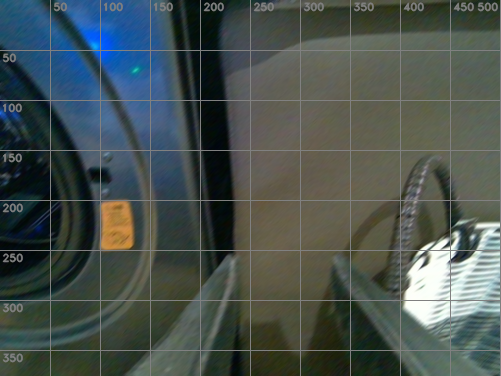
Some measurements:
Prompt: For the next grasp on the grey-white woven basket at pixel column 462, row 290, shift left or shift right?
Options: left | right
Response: right

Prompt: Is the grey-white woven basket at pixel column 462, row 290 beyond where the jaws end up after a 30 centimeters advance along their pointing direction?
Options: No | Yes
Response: No

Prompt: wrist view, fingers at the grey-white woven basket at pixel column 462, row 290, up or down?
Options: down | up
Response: down

